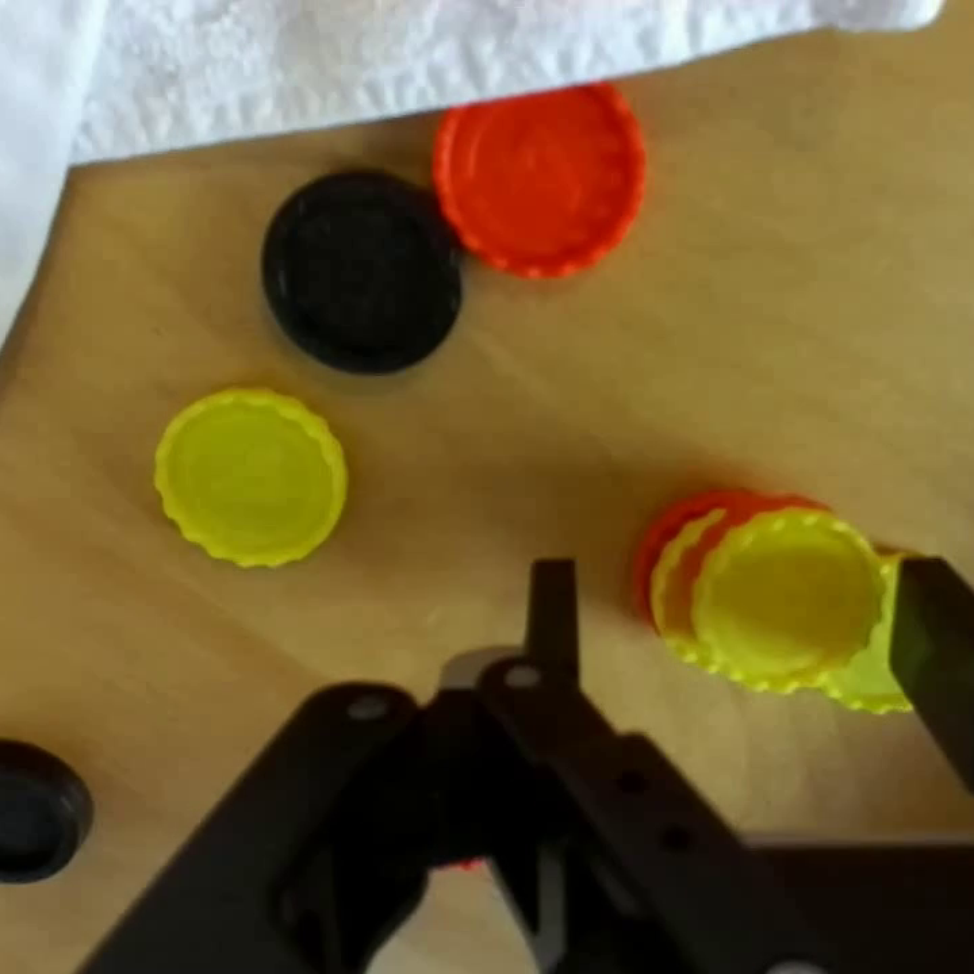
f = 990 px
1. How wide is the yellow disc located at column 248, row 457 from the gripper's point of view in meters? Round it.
around 0.03 m
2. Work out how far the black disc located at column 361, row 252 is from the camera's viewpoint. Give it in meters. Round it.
around 0.15 m
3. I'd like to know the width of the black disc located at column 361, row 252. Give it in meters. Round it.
around 0.03 m
